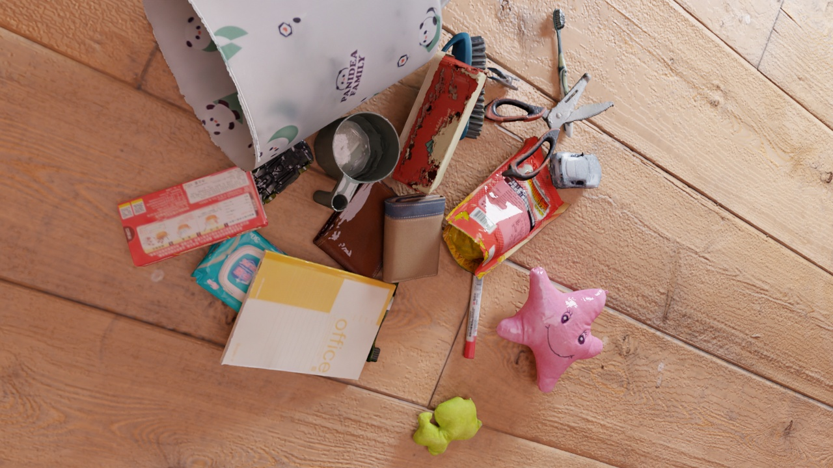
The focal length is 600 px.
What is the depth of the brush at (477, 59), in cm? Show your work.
Edge pixels: (456, 33), (478, 136)
Physical size parallel to the image plane ≈ 14.3 cm
Size in the image = √((478 - 456)² + (136 - 33)²) = 105 px
Distance from the camera = focal length × physical size / size in the image = 600 × 14.3 / 105 = 81.7 cm
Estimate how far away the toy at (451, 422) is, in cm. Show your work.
Edge pixels: (414, 441), (476, 410)
Physical size parallel to the image plane ≈ 10.3 cm
Size in the image = √((476 - 414)² + (441 - 410)²) = 69 px
Distance from the camera = focal length × physical size / size in the image = 600 × 10.3 / 69 = 89.6 cm
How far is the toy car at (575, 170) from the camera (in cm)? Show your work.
Edge pixels: (549, 170), (601, 170)
Physical size parallel to the image plane ≈ 7.9 cm
Size in the image = 601 - 549 = 52 px
Distance from the camera = focal length × physical size / size in the image = 600 × 7.9 / 52 = 91.2 cm
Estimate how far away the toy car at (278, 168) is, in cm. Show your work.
Edge pixels: (256, 188), (312, 154)
Physical size parallel to the image plane ≈ 8.2 cm
Size in the image = √((312 - 256)² + (188 - 154)²) = 66 px
Distance from the camera = focal length × physical size / size in the image = 600 × 8.2 / 66 = 74.5 cm
